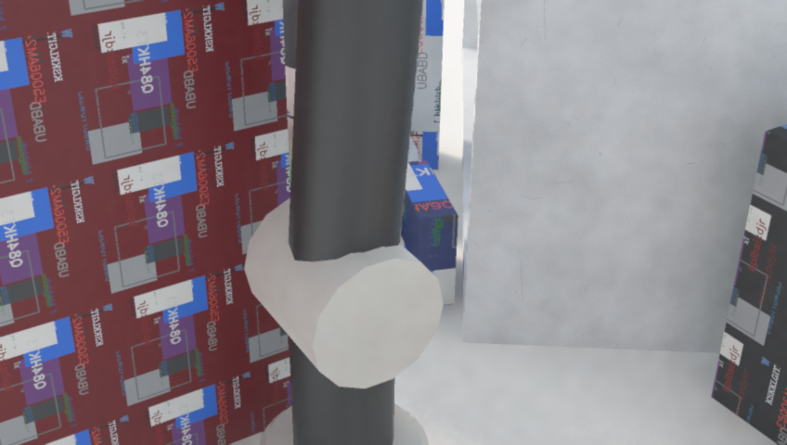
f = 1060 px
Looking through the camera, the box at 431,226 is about 681 millimetres away.
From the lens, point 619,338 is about 671 millimetres away.
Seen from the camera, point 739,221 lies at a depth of 624 millimetres.
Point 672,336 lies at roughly 668 millimetres from the camera.
